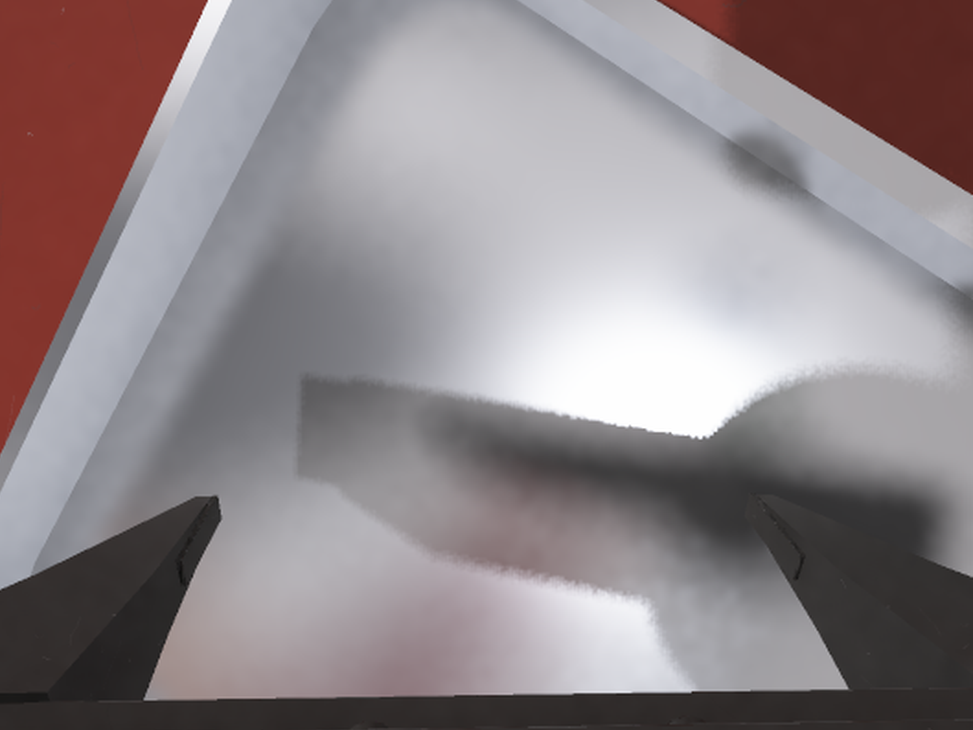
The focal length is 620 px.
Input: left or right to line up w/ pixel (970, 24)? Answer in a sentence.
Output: With respect to the fingers, pixel (970, 24) is located on the right.
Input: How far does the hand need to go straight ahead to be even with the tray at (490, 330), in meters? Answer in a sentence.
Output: In the pointing direction, the distance still to close between the jaws and the tray at (490, 330) is 0.040 meters.
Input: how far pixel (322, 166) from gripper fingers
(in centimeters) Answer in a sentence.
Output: From the end effector fingertips to pixel (322, 166) it is 9.9 centimeters.
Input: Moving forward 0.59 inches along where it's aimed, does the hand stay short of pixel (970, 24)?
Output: Yes
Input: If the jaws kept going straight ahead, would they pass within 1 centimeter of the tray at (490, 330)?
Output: No
